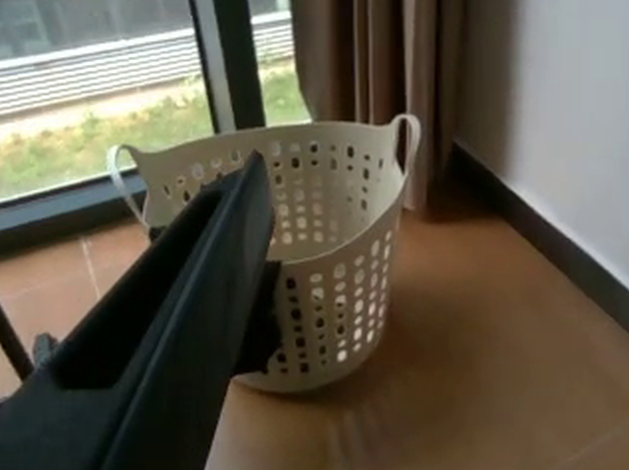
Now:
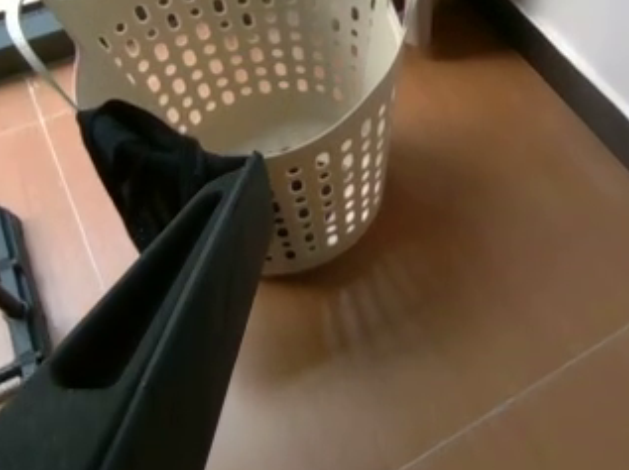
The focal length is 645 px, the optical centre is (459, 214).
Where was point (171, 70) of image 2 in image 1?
hidden
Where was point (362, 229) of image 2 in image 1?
[367, 350]
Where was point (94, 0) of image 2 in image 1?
[164, 157]
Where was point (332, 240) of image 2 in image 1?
[341, 356]
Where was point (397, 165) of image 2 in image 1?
[398, 304]
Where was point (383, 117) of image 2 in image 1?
[389, 243]
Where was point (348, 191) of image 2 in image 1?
[357, 306]
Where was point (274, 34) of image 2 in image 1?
[299, 193]
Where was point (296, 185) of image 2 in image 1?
[316, 293]
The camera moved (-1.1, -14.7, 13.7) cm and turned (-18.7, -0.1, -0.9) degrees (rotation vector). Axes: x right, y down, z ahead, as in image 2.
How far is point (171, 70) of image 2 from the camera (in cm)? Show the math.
Same point in image 1: hidden, so can't triangulate
Depth by eye ≈ 93.5 cm
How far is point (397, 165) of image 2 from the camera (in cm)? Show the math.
Same point in image 1: (398, 304)
Lens distortion: small
Corrected for the turn = (398, 304) rotated by (18.7, 0.1, 0.9) degrees = (399, 90)
Disparity in y = 90 - 165 = -75 px
Pixels from centre = 90 - 214 = -124 px
Depth = (focal length * move down - pixels from centre * move ahead) / disparity = (645 * (-14.7) - (-124) * 13.7) / (-75) = (-9481.5 - (-1698.8)) / (-75) = -7782.7 / (-75) = 103.8 cm
